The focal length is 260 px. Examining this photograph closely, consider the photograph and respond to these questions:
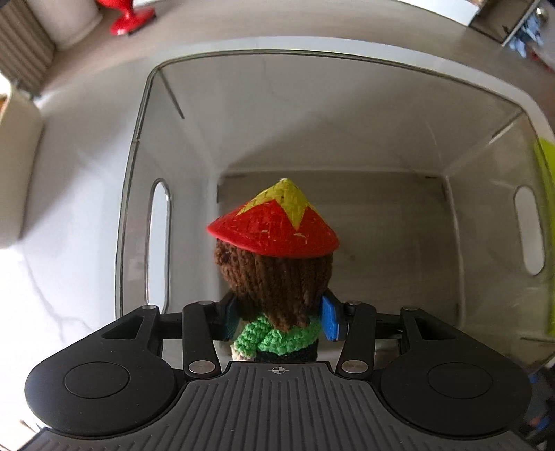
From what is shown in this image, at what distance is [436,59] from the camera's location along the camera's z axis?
307mm

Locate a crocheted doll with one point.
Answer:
(274, 291)

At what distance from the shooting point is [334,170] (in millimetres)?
243

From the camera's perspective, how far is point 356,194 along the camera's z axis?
240mm

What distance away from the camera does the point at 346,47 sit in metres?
0.289

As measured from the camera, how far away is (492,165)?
17.4cm

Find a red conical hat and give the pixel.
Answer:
(274, 225)

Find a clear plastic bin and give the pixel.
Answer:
[347,114]

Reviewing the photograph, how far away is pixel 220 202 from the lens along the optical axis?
233mm

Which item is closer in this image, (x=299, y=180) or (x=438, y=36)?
(x=299, y=180)

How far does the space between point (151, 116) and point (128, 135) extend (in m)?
0.150

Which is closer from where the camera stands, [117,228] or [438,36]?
[117,228]

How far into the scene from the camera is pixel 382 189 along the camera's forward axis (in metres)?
0.242

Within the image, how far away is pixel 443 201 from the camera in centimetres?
24.2

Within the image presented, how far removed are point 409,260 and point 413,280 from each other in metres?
0.021

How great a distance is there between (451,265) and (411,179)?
0.101 m

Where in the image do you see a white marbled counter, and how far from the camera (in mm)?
(69, 207), 220 mm

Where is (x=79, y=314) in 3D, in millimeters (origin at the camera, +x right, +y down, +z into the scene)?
(-203, 89, 199)

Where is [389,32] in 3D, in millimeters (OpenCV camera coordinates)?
(506, -881, 843)

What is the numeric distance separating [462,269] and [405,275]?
75 millimetres

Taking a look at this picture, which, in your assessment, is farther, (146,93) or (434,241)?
(434,241)
